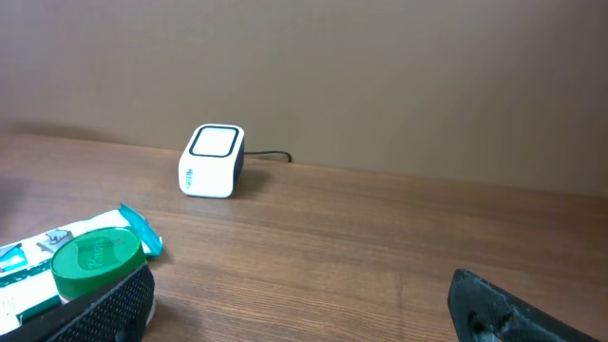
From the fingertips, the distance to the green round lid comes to 23 cm.
